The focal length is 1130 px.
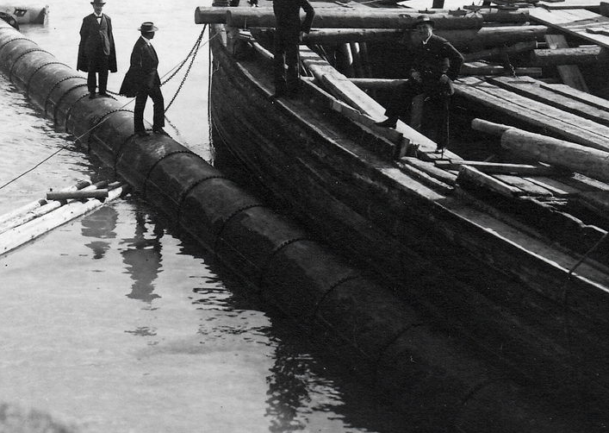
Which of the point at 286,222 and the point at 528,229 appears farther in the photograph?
the point at 286,222

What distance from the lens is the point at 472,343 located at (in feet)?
36.2

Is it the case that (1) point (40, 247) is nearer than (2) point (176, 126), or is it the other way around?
(1) point (40, 247)

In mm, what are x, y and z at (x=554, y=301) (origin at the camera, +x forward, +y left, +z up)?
(9783, -2137, -721)

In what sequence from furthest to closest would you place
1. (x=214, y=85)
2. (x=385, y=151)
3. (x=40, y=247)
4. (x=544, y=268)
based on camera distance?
(x=214, y=85), (x=40, y=247), (x=385, y=151), (x=544, y=268)

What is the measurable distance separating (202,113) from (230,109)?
5.58 metres

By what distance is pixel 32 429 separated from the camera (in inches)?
416

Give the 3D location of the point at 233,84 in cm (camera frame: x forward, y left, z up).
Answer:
(1719, 110, 203)

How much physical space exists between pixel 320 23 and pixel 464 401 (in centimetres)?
769

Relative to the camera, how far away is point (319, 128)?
13.7 meters

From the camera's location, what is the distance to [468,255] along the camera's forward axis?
423 inches

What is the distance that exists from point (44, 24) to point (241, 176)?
1488cm

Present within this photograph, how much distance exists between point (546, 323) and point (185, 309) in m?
5.08

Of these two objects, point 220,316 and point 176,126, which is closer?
point 220,316

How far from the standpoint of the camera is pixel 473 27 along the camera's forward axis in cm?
1612

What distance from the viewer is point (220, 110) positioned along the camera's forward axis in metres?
18.3

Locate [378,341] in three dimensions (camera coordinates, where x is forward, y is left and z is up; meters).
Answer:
(11.36, -0.74, -1.24)

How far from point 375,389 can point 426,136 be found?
5.48 m

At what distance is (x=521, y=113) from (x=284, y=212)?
372 centimetres

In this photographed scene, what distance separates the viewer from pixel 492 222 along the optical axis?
34.6 feet

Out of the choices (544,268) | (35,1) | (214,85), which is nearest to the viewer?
(544,268)

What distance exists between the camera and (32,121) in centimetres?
2165

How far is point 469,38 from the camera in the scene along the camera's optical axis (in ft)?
52.0
